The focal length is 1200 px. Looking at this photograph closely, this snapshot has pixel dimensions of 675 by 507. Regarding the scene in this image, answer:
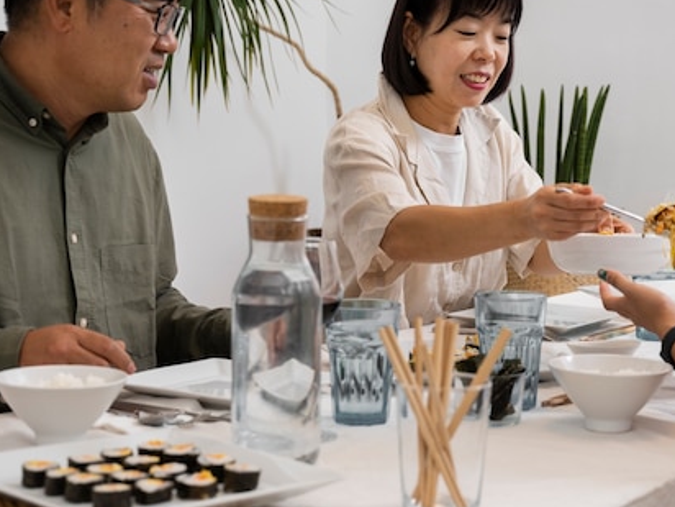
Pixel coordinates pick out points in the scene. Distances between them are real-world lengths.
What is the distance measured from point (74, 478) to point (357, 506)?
0.90ft

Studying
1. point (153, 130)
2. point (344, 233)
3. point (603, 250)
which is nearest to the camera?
point (603, 250)

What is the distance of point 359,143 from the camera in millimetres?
2509

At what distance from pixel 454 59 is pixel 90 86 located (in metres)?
0.93

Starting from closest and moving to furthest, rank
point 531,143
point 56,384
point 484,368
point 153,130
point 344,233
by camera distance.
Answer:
point 484,368 → point 56,384 → point 344,233 → point 153,130 → point 531,143

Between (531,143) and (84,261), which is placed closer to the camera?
(84,261)

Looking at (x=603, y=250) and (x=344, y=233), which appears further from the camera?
(x=344, y=233)

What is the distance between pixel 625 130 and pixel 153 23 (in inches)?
127

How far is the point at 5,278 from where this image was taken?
6.30 ft

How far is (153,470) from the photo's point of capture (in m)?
1.12

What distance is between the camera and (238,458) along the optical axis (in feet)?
3.94

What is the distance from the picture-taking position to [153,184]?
90.0 inches

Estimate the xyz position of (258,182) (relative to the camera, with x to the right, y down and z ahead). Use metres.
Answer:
(-0.32, -0.29, 4.88)

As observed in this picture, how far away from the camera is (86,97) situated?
2031mm

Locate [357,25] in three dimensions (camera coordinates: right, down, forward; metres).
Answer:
(0.09, -1.02, 5.35)

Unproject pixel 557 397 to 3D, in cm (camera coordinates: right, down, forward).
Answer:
(31, 20, 167)

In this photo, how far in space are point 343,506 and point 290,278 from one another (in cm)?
25

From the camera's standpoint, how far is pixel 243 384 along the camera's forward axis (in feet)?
4.30

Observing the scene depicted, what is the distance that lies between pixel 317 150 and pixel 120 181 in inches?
120

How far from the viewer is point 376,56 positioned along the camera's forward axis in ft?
17.6

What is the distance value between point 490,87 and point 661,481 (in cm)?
161

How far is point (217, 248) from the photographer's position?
15.4 feet
